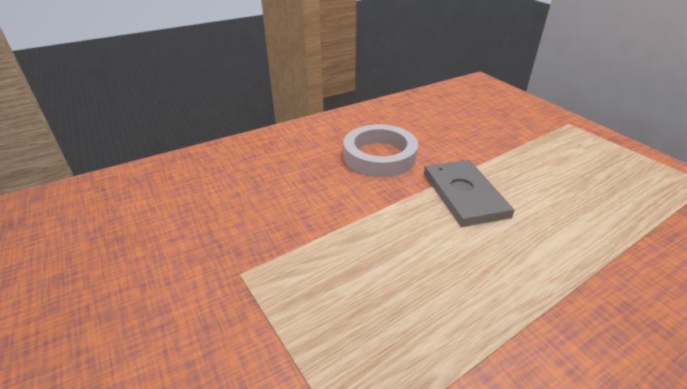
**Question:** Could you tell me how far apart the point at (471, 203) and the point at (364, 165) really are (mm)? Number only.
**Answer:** 149

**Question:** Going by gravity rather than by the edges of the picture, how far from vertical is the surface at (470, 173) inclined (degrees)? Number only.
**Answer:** 90

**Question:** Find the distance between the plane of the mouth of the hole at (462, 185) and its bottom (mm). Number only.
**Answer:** 5

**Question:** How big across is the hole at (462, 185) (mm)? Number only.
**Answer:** 29

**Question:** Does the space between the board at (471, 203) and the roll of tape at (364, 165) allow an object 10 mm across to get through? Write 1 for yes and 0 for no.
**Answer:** 1

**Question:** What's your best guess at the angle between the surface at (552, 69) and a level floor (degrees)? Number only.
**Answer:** 90

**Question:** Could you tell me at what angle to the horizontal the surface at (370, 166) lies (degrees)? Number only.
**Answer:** 90

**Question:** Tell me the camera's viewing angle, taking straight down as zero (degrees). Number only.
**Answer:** 52

